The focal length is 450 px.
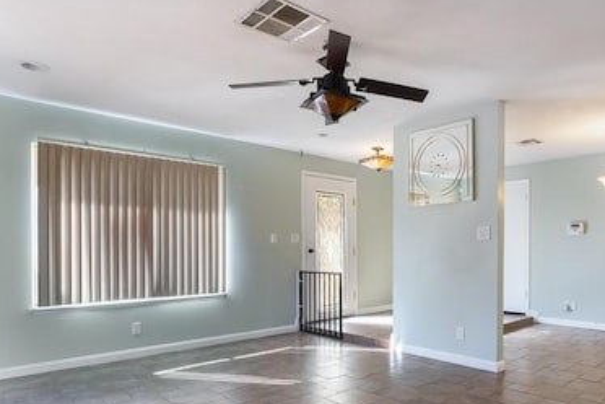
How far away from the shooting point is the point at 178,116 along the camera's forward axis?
504 cm

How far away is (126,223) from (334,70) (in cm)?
320

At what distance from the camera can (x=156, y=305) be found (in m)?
5.26

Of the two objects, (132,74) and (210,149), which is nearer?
(132,74)

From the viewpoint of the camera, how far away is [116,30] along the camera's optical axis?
3.14 metres

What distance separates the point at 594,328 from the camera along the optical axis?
5636 millimetres

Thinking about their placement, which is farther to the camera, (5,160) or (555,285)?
(555,285)

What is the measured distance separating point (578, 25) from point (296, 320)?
192 inches

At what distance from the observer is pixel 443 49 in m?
3.07

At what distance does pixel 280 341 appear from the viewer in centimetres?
562

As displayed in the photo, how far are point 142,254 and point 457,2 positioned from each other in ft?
13.4

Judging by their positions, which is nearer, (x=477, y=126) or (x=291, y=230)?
(x=477, y=126)

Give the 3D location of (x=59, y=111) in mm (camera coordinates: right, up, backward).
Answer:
(-2273, 826, -4876)

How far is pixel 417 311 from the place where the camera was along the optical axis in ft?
15.4

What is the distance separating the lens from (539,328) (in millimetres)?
5910

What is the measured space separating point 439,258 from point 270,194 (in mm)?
2597

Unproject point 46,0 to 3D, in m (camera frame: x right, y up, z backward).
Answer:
(-1.36, 1.07, -2.85)

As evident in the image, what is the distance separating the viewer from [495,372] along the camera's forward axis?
12.6ft

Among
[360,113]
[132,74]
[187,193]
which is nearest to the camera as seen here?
[132,74]

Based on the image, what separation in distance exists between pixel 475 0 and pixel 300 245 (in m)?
4.43

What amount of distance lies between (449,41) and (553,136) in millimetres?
2974

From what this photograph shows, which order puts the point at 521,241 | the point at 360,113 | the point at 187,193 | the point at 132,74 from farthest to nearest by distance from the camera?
the point at 521,241 → the point at 187,193 → the point at 360,113 → the point at 132,74

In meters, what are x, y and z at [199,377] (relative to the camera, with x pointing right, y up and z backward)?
(-0.93, -1.64, -4.21)
